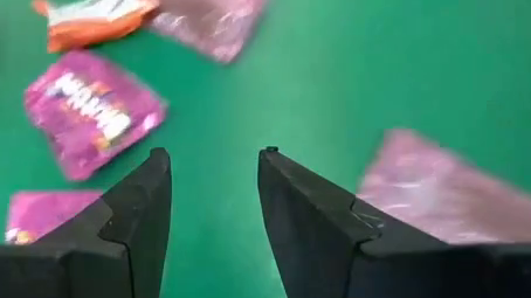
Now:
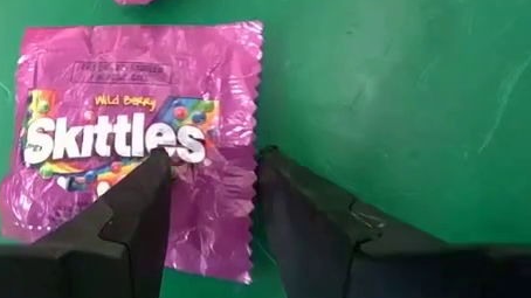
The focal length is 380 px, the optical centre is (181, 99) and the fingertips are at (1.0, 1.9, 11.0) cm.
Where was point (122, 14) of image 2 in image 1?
[71, 186]
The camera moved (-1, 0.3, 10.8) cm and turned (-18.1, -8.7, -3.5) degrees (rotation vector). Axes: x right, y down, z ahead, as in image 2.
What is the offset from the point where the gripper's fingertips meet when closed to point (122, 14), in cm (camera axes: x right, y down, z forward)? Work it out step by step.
Same point in image 1: (71, 186)
Lens distortion: small
Without the rotation = (71, 186) rotated by (18.1, 8.7, 3.5) degrees = (132, 59)
Disparity in y = 59 - 14 = 45 px
Pixels from centre = 59 - 99 = -40 px
Depth = (focal length * move down - pixels from centre * move ahead) / disparity = (380 * 0.3 - (-40) * 10.8) / 45 = (114 - (-432)) / 45 = 546 / 45 = 12.1 cm
Right of the camera = (x - centre x) * depth / focal length = (122 - 181) * 12.1 / 380 = -1.9 cm
Down from the camera = (y - centre y) * depth / focal length = (14 - 99) * 12.1 / 380 = -2.7 cm
Offset = (right, down, depth) - fingertips = (-1.9, -2.7, 12.1) - (1.0, 1.9, 11.0) = (-2.9, -4.6, 1.1) cm
Between the fingers? no
